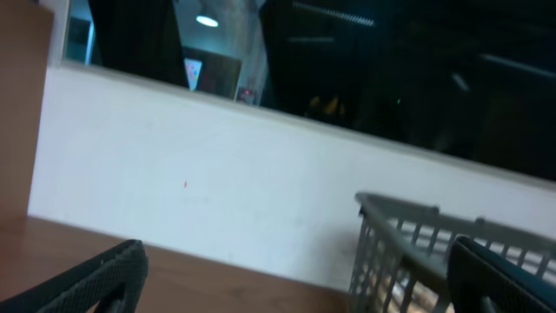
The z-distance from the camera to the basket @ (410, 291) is twelve inches.
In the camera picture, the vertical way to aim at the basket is down.
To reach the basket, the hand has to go right.
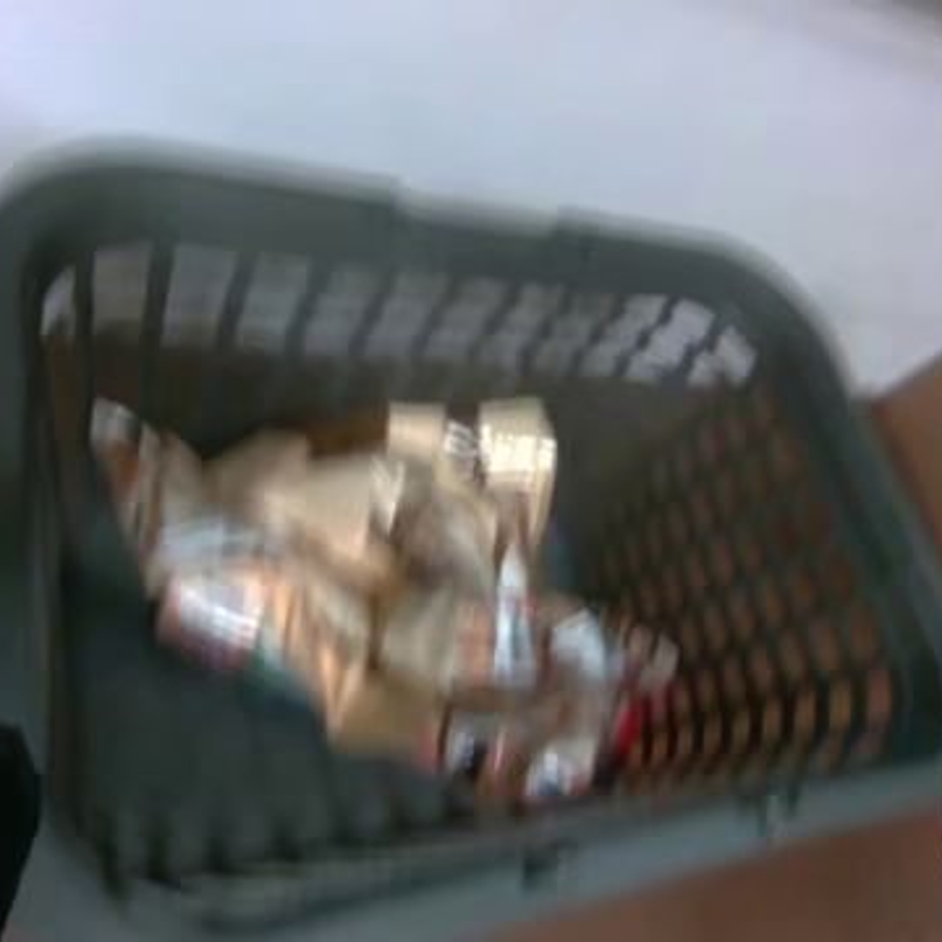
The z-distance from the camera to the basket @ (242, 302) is sixteen inches.
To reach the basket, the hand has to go left.
